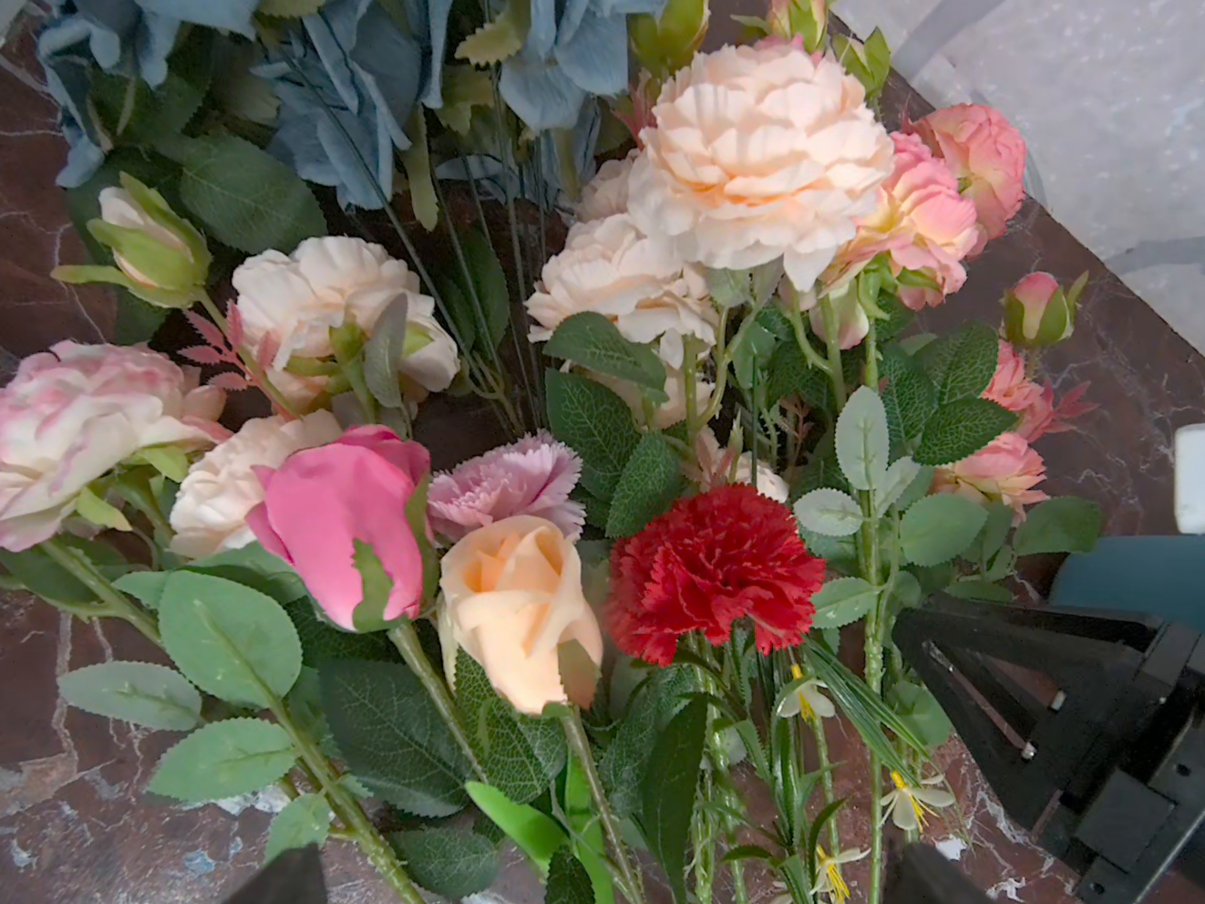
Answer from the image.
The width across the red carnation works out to 7.0 centimetres.
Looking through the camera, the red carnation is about 19.4 centimetres away.
